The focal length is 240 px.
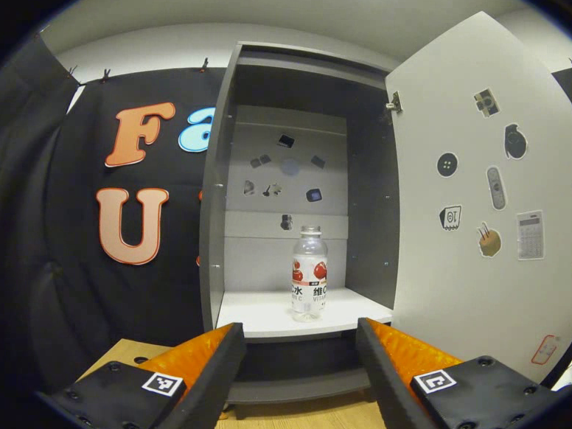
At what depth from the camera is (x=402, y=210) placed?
0.41 metres

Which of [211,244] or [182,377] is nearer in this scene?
[182,377]

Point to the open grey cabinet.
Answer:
[215, 207]

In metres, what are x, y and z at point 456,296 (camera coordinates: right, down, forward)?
(0.239, 0.132, 0.250)

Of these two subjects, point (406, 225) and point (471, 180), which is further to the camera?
point (406, 225)

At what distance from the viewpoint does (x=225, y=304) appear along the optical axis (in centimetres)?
47.1

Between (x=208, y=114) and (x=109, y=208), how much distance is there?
1.821 ft

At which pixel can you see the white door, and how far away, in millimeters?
(490, 207), 213 millimeters

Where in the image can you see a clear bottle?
(309, 273)

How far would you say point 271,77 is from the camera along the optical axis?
0.45 metres

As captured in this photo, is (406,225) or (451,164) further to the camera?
(406,225)

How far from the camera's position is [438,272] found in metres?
0.29

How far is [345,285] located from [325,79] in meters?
0.63

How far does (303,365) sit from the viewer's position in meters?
0.46

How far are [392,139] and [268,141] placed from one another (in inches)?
14.45

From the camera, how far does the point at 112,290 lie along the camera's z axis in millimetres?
675

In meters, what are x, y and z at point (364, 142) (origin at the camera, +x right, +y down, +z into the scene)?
(0.210, -0.222, 0.586)

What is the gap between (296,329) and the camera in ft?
1.12

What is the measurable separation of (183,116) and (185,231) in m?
0.51

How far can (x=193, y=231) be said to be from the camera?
0.75 metres
